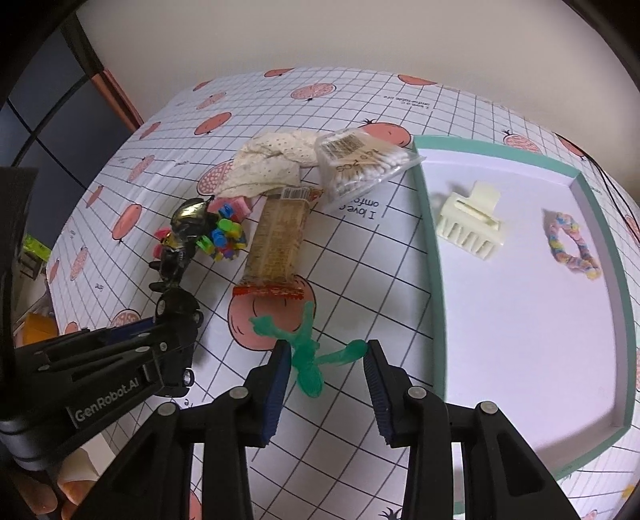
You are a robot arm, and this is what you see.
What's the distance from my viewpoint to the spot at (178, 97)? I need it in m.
0.488 metres from the camera.

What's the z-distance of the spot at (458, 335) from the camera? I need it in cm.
Maybe 14.7 centimetres.

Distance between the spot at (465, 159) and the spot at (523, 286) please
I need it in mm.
It comes to 135 millimetres.

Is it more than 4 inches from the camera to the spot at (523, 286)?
Yep

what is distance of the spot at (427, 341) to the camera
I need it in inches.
The spot at (427, 341) sits about 6.0 inches away.

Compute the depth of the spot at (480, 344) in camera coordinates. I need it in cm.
It's about 14.1 centimetres away.

